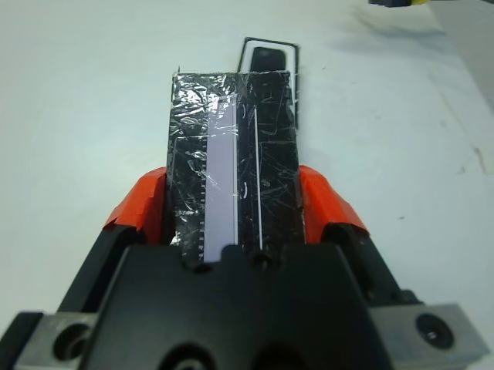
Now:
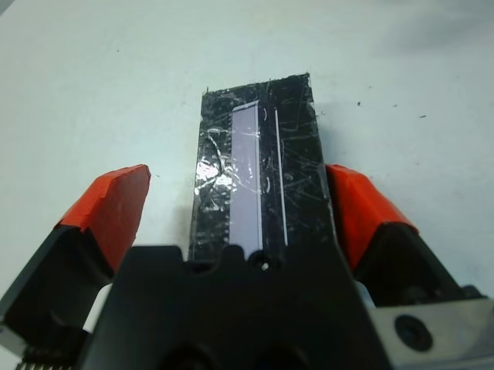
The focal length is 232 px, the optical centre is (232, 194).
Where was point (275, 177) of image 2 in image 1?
moved
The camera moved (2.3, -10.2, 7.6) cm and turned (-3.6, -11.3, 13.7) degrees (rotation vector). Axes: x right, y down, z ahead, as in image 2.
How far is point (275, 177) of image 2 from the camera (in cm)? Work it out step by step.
Match in image 1: it moved, so can't triangulate
Estimated depth ≈ 9.4 cm
